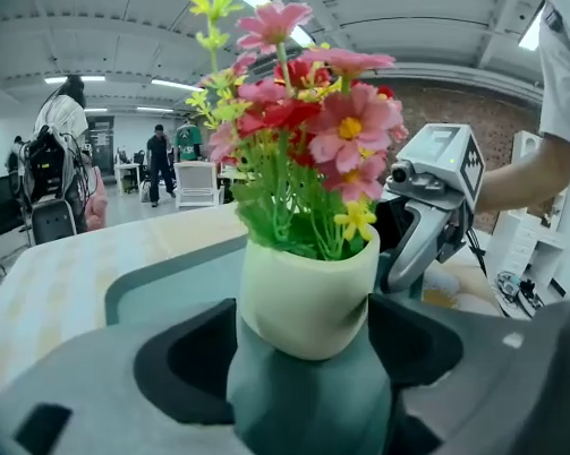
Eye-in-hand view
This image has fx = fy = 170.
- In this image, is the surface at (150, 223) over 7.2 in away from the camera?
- Yes
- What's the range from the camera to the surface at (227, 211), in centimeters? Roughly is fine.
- Approximately 43 cm.
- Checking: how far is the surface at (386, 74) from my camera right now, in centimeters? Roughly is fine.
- Looks like 170 cm.
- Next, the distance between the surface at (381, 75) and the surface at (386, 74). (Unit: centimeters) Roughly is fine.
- Roughly 9 cm in a straight line.
